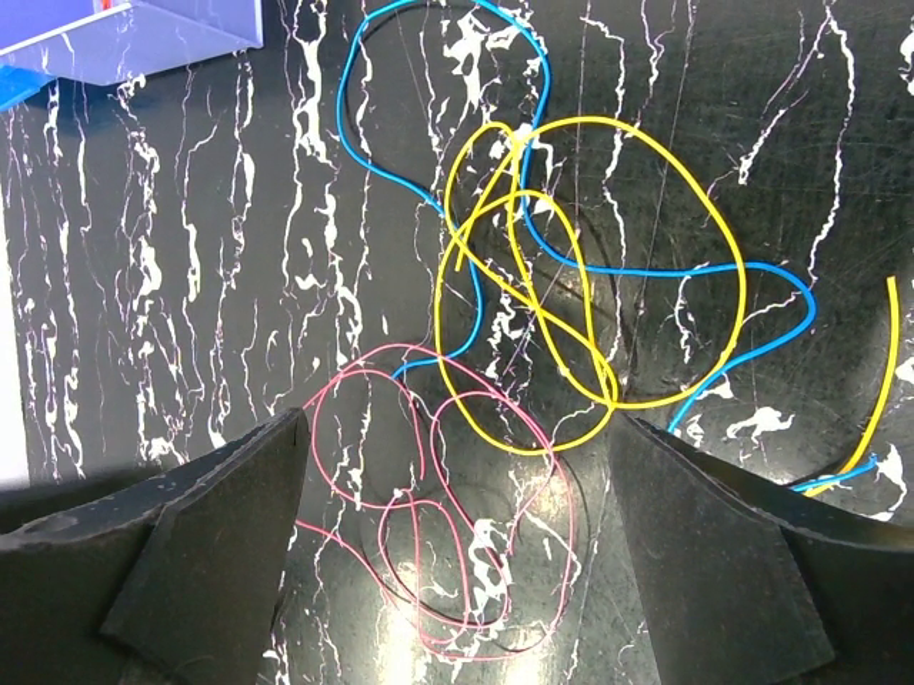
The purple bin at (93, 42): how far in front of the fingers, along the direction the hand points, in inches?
9.8
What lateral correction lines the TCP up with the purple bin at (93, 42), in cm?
20.3 to the left
